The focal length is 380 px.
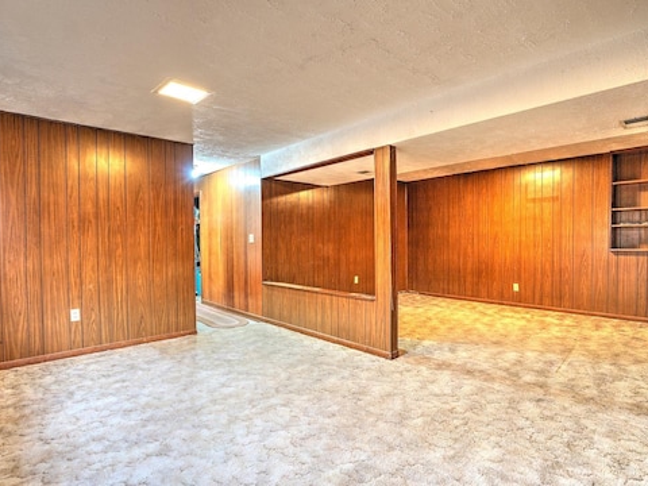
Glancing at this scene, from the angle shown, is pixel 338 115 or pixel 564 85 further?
pixel 338 115

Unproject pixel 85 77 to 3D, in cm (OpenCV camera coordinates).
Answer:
(-166, -115, 271)

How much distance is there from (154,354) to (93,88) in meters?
2.43

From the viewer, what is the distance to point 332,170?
197 inches

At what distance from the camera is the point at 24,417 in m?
2.51

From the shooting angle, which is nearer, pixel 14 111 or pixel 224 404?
pixel 224 404

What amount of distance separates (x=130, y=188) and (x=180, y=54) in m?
2.23

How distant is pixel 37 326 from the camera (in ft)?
11.9

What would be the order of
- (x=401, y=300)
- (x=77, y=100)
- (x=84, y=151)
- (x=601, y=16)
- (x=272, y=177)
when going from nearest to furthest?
(x=601, y=16) → (x=77, y=100) → (x=84, y=151) → (x=272, y=177) → (x=401, y=300)

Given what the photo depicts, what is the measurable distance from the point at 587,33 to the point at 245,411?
3074 mm

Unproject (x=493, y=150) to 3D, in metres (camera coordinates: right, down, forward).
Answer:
(1.68, -0.91, 3.75)

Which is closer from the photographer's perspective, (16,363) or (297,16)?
(297,16)

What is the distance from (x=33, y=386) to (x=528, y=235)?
20.6 ft

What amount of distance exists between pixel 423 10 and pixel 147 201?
3465mm

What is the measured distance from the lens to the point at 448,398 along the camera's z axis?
2684mm

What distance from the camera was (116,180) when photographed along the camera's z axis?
408 centimetres

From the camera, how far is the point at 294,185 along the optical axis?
5.80 meters

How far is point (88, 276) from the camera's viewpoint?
391 cm

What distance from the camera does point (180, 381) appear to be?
10.1 ft

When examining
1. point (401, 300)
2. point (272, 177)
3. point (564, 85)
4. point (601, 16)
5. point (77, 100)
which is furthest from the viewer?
point (401, 300)

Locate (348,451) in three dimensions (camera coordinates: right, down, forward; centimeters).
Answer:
(14, 112, 205)

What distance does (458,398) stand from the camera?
2683 millimetres

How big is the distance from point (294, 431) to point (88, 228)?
302 centimetres
